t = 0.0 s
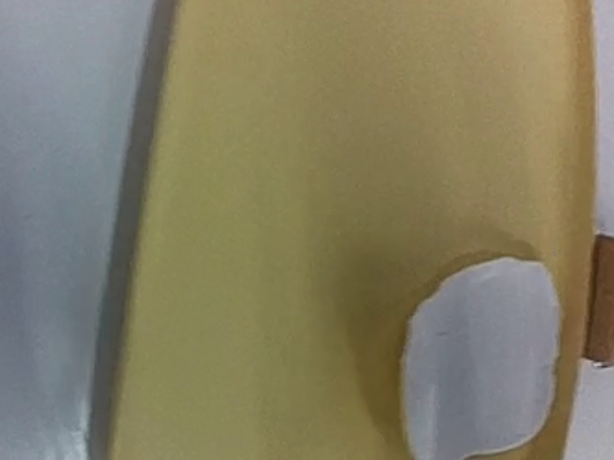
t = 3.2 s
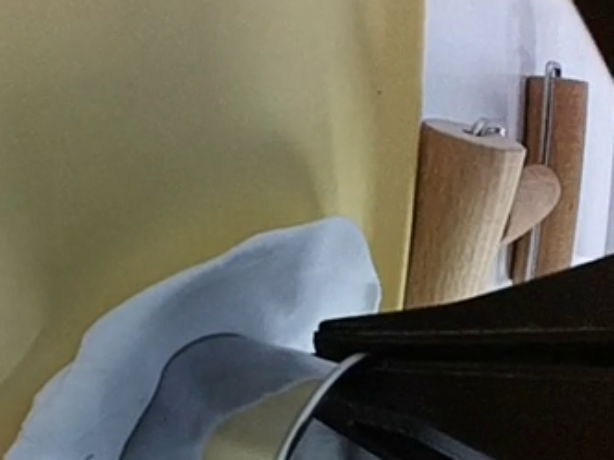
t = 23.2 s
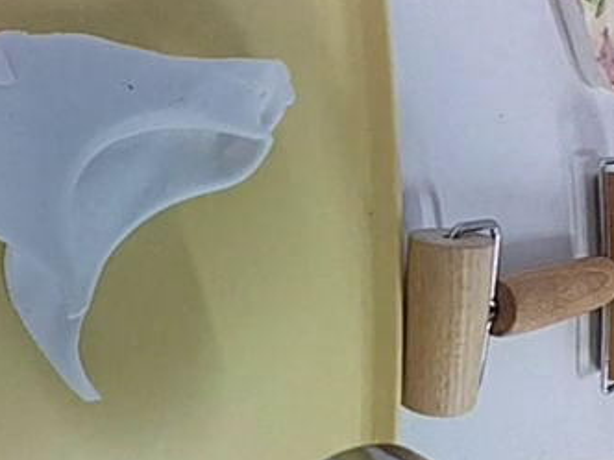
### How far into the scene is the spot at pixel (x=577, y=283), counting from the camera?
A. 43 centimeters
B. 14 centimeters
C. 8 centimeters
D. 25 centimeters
D

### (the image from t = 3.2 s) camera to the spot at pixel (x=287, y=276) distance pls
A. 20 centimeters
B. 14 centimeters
B

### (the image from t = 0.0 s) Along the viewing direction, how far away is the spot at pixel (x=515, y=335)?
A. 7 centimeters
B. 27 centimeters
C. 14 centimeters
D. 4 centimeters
B

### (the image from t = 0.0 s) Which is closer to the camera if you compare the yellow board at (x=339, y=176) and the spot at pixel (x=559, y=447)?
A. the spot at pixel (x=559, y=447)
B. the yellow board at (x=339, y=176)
B

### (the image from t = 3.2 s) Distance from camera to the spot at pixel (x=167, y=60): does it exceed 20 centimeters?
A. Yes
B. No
B

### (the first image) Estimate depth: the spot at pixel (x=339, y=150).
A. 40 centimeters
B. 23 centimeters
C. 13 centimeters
B

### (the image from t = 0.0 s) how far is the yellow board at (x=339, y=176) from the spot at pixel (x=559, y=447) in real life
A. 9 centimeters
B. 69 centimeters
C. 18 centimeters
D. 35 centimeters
C

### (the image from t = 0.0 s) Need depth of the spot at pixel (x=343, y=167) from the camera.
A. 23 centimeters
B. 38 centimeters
A

